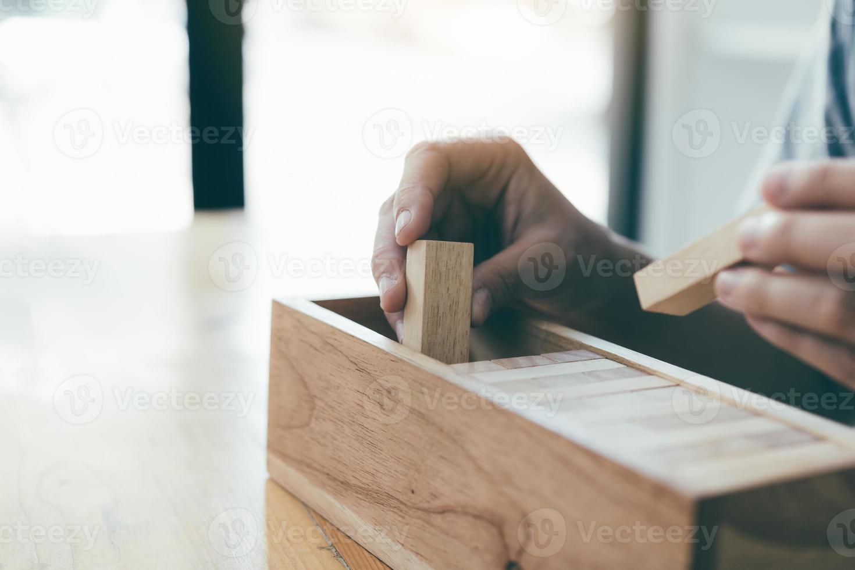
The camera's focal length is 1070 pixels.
(1) Before I do anything, I need to know how wide the wooden block held in fingers @ (x=690, y=273) is.
Solution: 2.2 centimetres
(2) Need depth of the wooden block held in fingers @ (x=690, y=273) from the camera.
Solution: 40.0 centimetres
